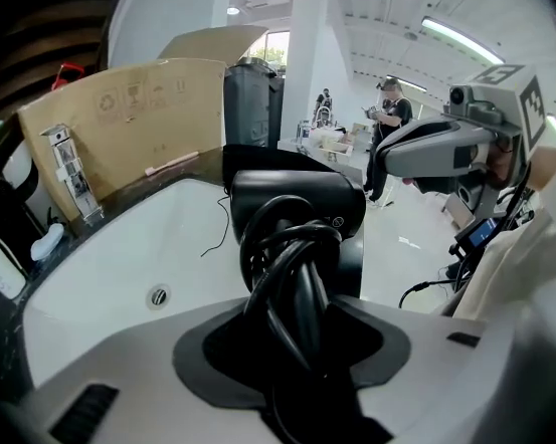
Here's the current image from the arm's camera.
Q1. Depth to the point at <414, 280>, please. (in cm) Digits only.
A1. 101.1

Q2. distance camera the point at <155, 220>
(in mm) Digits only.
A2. 268

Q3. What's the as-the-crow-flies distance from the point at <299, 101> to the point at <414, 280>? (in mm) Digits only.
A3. 1879

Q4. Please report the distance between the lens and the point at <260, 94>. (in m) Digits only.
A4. 0.940

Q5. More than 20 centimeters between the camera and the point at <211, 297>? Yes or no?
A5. yes

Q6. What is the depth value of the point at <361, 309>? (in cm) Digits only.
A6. 7.6

